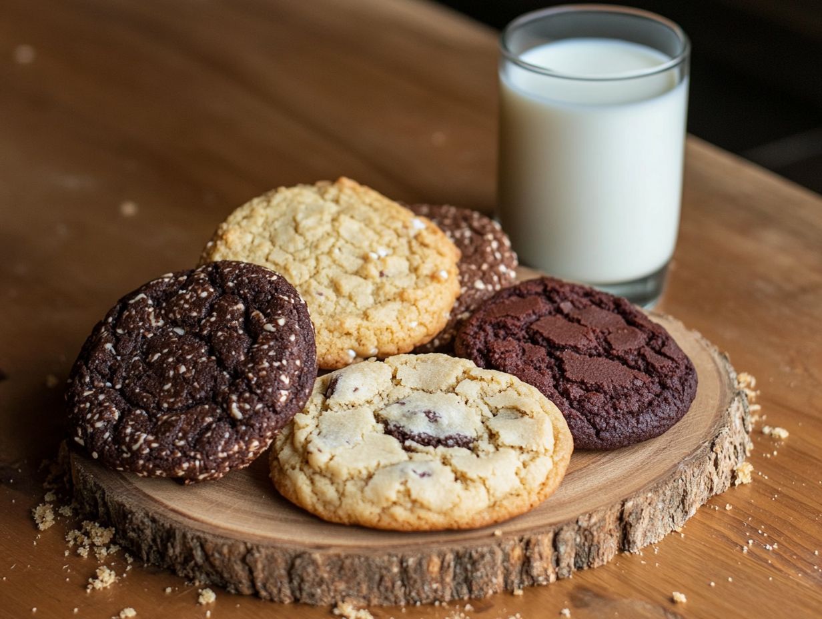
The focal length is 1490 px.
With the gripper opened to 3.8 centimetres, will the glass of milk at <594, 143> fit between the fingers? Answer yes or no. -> no
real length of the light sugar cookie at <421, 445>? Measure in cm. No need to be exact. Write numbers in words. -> nine centimetres
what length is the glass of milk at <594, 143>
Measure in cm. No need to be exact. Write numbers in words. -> eleven centimetres
